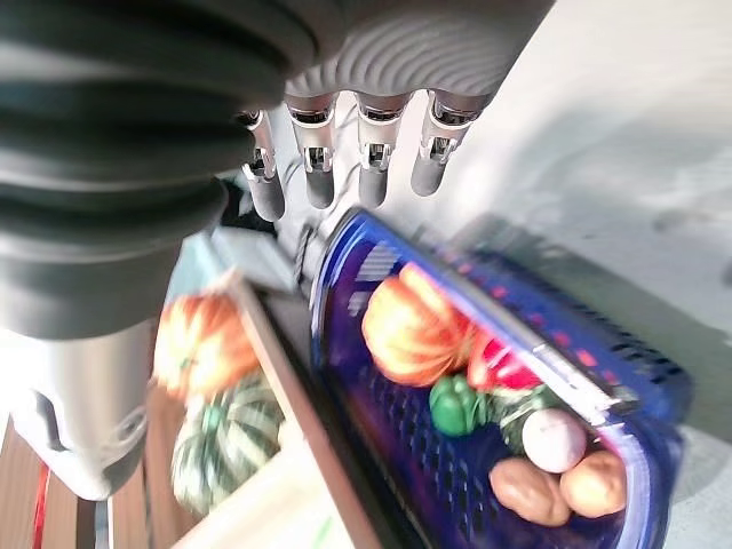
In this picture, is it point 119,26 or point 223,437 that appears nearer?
point 119,26

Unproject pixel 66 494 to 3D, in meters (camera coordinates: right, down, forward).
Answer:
(-0.505, 0.371, 0.655)

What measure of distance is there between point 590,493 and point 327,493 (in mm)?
305

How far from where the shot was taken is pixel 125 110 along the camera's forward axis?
46 millimetres

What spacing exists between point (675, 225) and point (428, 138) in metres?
0.577

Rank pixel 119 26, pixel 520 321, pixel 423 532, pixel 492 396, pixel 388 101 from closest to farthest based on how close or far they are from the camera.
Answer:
pixel 119 26 < pixel 388 101 < pixel 520 321 < pixel 423 532 < pixel 492 396

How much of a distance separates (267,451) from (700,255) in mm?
667

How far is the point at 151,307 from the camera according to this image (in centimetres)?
6.3

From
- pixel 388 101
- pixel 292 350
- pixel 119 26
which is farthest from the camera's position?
pixel 292 350

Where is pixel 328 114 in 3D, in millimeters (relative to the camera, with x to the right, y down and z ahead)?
(-7, -65, 136)

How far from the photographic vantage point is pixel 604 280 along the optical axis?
1.976 feet

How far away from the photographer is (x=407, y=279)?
1.742 ft

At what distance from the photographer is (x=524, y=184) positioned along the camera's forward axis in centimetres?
69.6

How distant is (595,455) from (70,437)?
522 mm

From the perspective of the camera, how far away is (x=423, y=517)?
0.464 m

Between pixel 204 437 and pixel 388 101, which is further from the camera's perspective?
pixel 204 437

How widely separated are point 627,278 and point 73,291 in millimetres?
710

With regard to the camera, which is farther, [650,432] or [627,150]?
[627,150]

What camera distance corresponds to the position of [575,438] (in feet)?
1.436

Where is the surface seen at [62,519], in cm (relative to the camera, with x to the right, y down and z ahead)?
(-48.8, 39.6, 62.1)

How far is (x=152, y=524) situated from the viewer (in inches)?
26.10

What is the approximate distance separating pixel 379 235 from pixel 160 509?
0.667 meters

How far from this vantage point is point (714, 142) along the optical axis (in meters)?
0.477
